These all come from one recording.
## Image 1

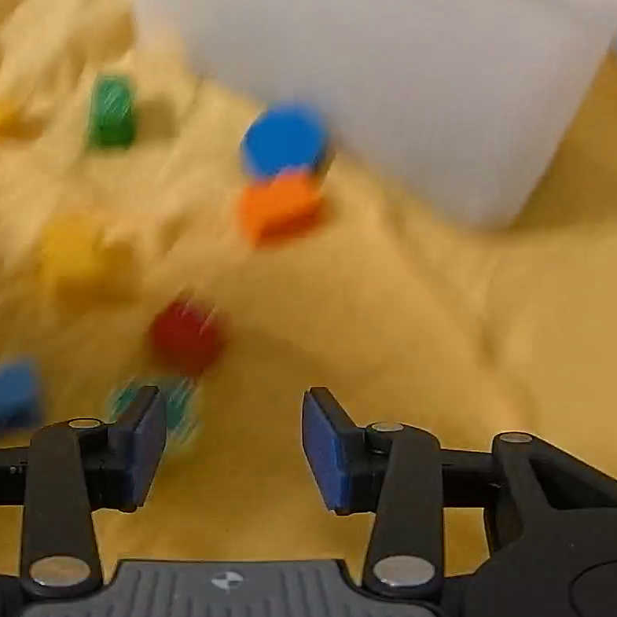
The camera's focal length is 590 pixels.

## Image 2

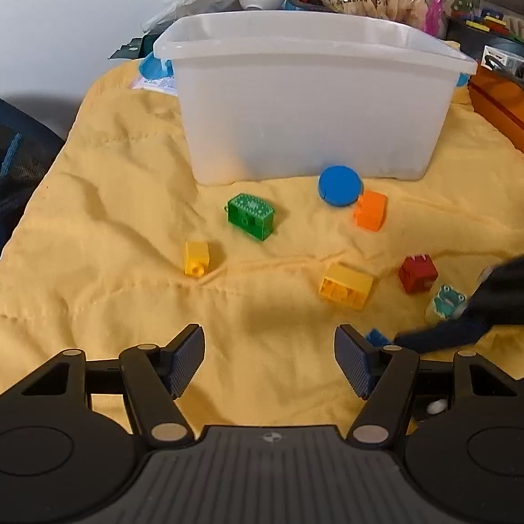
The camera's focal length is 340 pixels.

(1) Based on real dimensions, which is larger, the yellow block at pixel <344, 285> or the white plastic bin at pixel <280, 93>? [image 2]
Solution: the white plastic bin
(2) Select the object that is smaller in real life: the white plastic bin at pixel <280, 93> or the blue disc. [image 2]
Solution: the blue disc
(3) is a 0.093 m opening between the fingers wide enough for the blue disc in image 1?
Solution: yes
